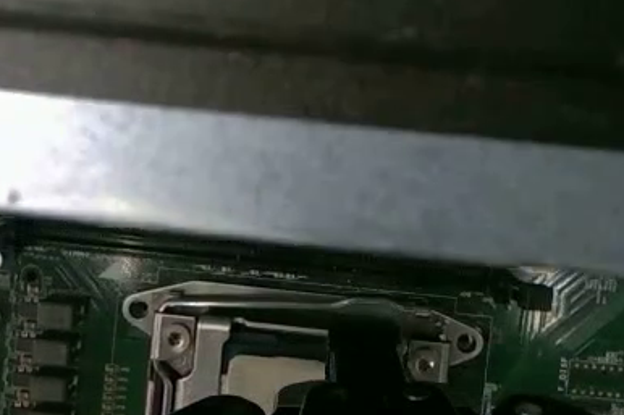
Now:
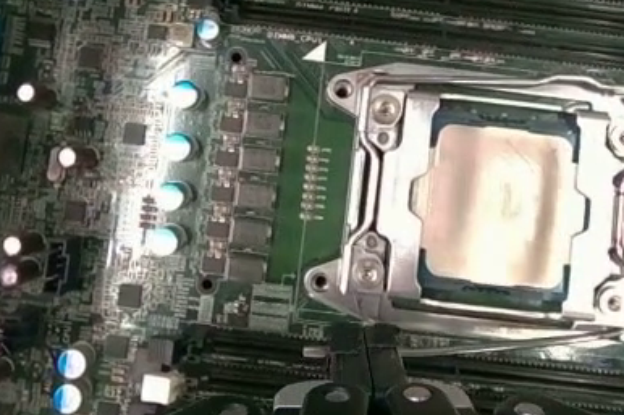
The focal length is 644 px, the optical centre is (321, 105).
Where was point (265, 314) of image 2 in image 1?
out of view
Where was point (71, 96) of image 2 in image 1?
out of view
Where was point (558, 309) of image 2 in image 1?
out of view
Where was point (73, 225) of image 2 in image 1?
out of view
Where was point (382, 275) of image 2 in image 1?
out of view
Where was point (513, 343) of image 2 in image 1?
out of view
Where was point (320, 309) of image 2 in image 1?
out of view
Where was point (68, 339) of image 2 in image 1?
out of view
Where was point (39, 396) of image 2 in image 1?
out of view
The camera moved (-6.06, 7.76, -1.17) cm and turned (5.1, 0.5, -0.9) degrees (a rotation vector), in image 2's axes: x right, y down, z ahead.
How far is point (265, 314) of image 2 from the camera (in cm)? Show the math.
Match in image 1: out of view, so can't triangulate
Estimated depth ~ 18.2 cm
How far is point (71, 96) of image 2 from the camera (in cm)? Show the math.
Match in image 1: out of view, so can't triangulate
Estimated depth ~ 18.7 cm
